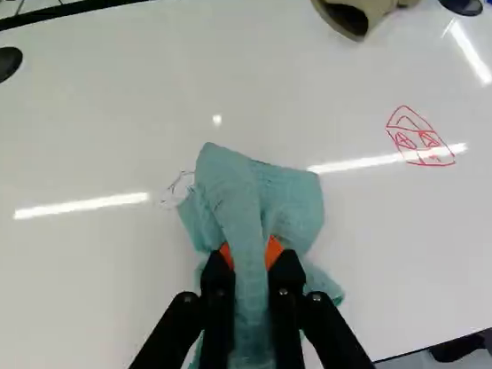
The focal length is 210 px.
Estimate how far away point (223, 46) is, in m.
0.335
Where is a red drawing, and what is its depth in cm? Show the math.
Pixel: (417, 142)
Opposite edges: (393, 115), (437, 166)
Span in pixels = sqrt((437 - 393)^2 + (166 - 115)^2) = 67 px
True span: about 9.0 cm
Distance from the camera = focal length * true span / span in pixels = 210 * 9.0 / 67 = 28.2 cm
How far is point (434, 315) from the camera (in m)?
0.220
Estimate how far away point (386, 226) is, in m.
0.248
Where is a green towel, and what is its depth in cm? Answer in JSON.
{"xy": [243, 200], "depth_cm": 13.9}
